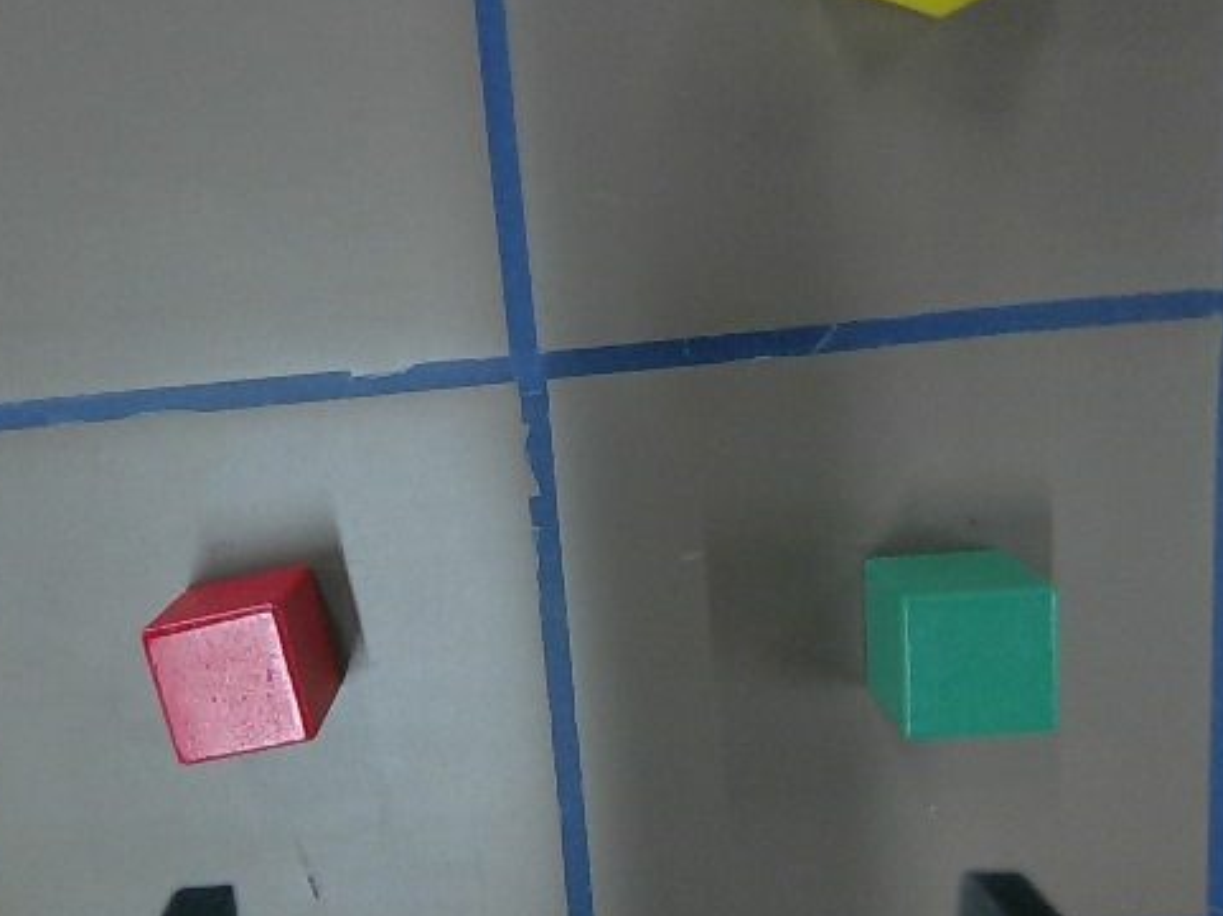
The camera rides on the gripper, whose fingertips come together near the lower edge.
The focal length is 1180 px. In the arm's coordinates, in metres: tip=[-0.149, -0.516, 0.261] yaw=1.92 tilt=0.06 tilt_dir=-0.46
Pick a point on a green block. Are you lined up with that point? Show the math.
Green block: pixel (957, 624)
Spot straight below the gripper: (569, 527)
Gap right in the image ≈ 0.122 m
Gap up in the image ≈ -0.023 m
Image right, in the arm's axes = (cos(yaw), sin(yaw)) = (cos(1.92), sin(1.92)) = (-0.342, 0.940)
Image up, in the arm's axes = (-sin(yaw), cos(yaw)) = (-0.940, -0.342)
Move = gap right × image right + gap up × image up = 0.122 × (-0.342, 0.940) + (-0.023) × (-0.940, -0.342) = (-0.020, 0.123) m
New position = tip + move = (-0.149, -0.516) + (-0.020, 0.123) = (-0.169, -0.393) m
Length of the move = √((-0.020)² + 0.123²) = 0.125 m
Lined up (within 0.02 m)? 0.125 ≥ 0.02, so no
